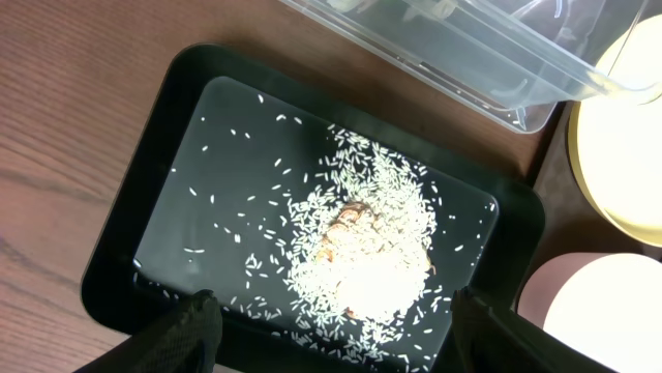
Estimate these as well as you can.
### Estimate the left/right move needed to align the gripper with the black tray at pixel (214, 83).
Left by 8.4 cm.

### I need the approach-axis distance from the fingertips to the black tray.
17.6 cm.

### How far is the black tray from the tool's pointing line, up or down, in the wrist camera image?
Up by 3.3 cm.

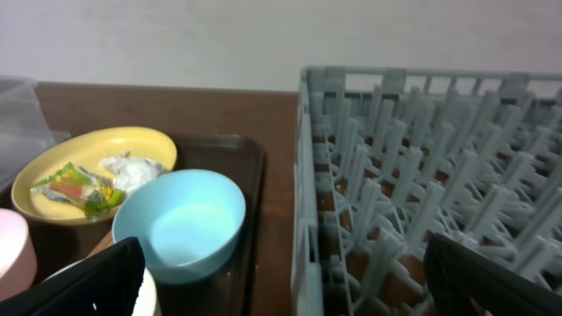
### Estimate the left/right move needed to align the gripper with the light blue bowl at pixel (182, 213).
Left by 10.6 cm.

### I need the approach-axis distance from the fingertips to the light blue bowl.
18.5 cm.

